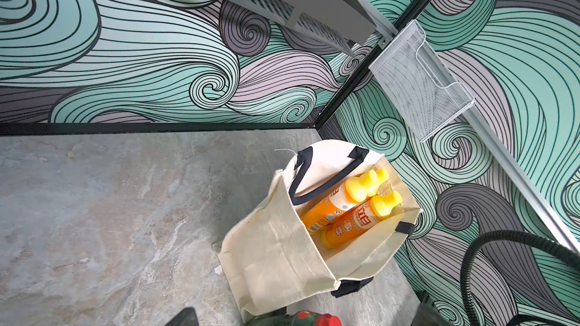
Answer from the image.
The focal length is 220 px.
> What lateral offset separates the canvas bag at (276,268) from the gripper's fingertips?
left 4.1cm
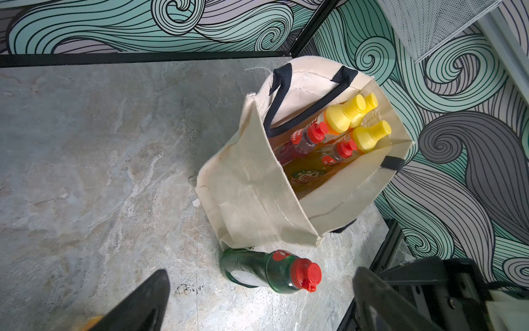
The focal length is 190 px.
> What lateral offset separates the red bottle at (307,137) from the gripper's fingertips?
right 8.0cm
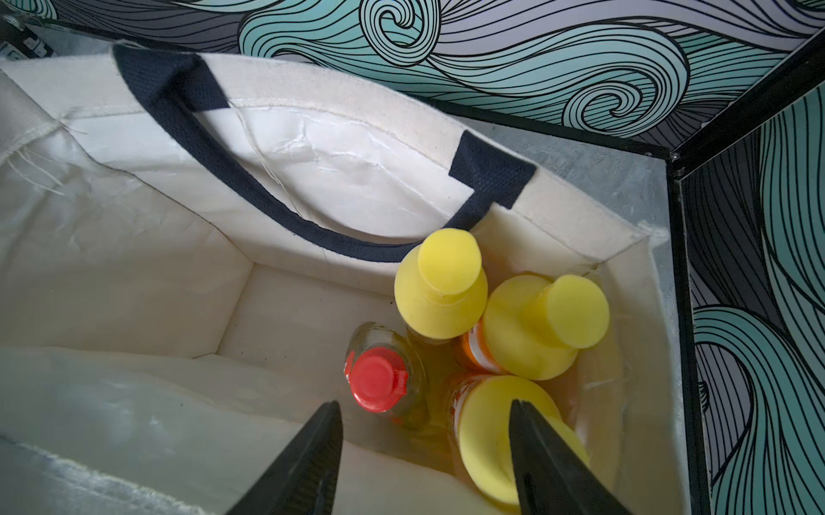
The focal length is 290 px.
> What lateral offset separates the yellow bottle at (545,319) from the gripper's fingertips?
right 5.0cm
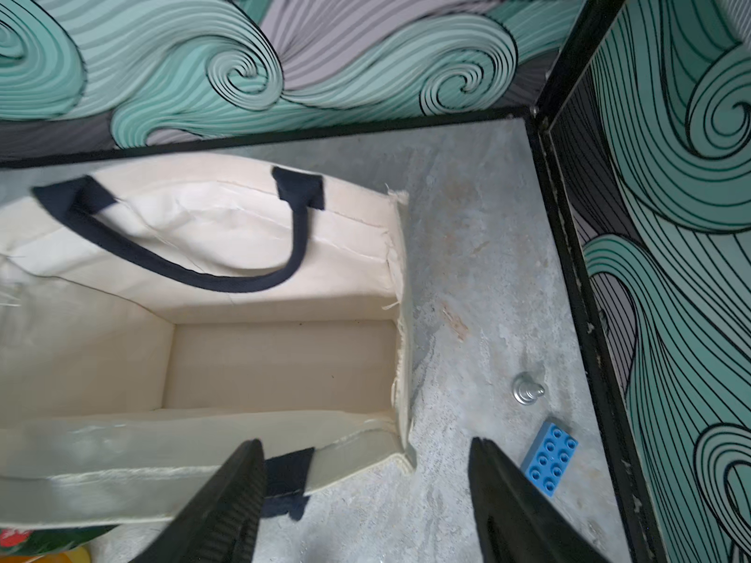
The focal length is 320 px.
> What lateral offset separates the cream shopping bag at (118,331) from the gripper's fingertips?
left 26.7cm
